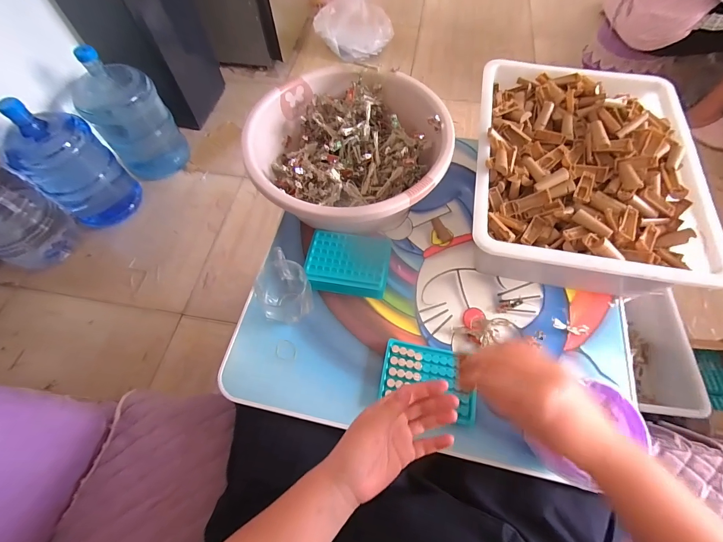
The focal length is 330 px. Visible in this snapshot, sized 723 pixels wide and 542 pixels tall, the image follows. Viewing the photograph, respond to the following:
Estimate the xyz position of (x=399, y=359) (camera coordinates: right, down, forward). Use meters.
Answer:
(0.054, 0.127, 0.481)

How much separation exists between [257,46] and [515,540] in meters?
1.896

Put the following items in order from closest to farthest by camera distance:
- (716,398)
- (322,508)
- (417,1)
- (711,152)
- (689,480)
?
(322,508), (689,480), (716,398), (711,152), (417,1)

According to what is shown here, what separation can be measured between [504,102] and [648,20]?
3.764 feet

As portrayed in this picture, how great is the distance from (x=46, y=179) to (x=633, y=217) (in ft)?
5.011

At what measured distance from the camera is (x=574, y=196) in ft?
1.583

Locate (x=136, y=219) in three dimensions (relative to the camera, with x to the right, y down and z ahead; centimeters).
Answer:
(-83.9, -19.2, 124.0)

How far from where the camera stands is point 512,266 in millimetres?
548

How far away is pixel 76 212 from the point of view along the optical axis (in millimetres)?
1201

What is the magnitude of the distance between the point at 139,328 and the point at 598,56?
201.4 cm

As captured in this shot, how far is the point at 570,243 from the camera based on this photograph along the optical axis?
0.458 m

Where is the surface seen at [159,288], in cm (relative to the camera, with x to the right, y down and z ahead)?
(-67.4, 5.8, 111.2)

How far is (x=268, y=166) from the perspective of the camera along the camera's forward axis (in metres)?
0.576

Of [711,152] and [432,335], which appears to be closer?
[432,335]

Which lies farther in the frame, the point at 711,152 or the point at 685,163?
the point at 711,152

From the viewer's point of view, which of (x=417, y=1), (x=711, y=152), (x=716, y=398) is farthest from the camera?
(x=417, y=1)

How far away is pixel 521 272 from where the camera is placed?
1.793 ft

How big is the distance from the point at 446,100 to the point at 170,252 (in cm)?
132.6

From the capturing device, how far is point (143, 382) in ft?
3.146

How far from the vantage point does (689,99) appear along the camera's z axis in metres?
1.475

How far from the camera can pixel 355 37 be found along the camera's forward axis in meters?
1.627

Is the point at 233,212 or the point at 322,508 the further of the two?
the point at 233,212

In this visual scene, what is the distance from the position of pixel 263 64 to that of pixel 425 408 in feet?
5.826
